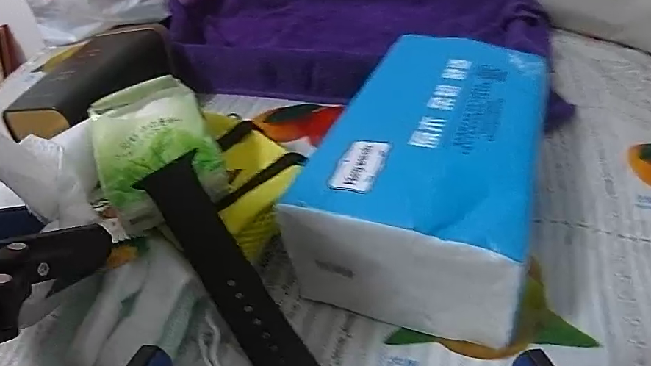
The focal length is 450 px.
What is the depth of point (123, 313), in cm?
16.6
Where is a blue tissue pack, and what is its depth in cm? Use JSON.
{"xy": [434, 170], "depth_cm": 15.4}
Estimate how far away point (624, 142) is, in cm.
25.0
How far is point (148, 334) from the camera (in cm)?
16.0
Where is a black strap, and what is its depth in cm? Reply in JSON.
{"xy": [250, 295], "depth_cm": 17.2}
